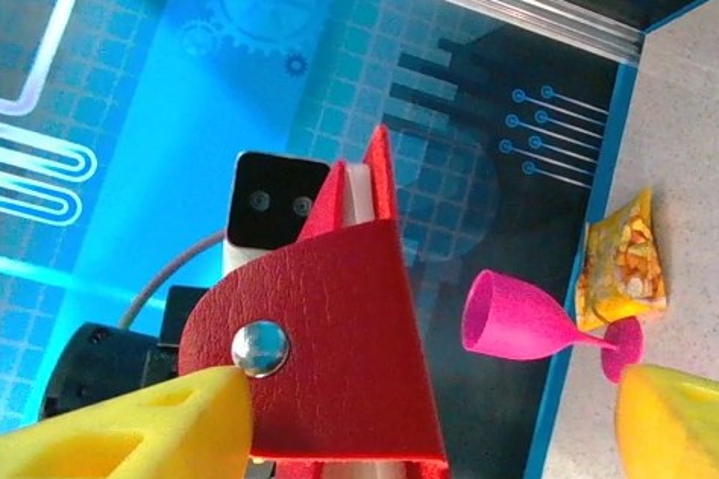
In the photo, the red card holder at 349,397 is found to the left of the gripper.
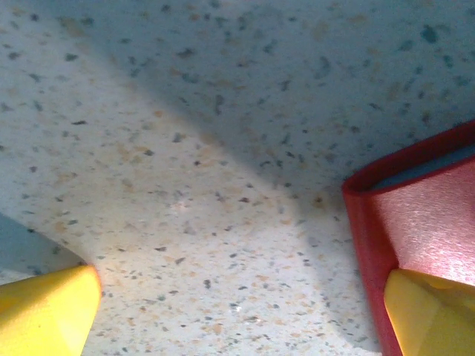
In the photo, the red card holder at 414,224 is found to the right of the gripper.
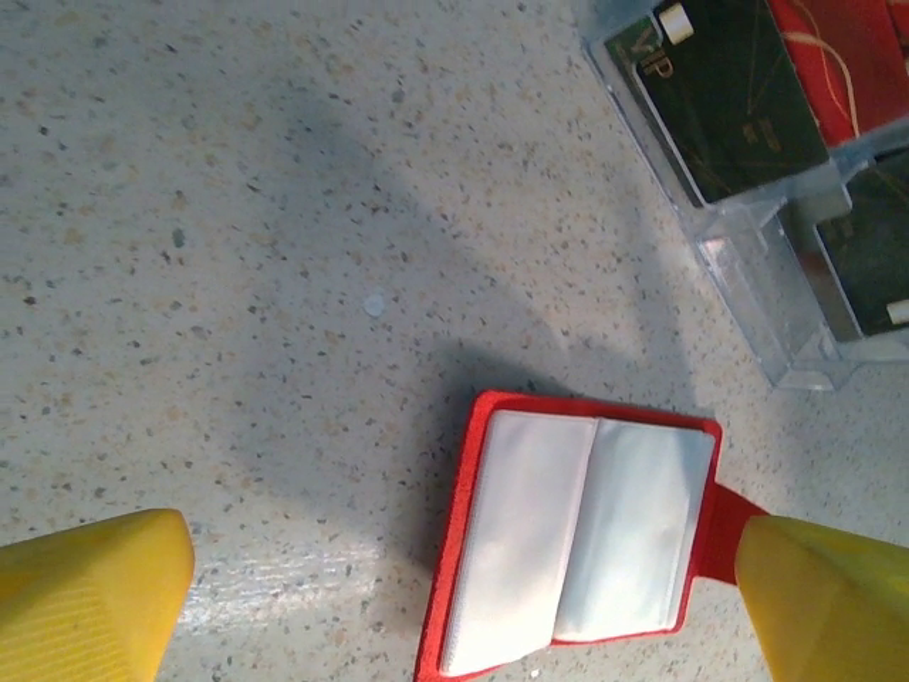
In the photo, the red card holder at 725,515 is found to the right of the gripper.
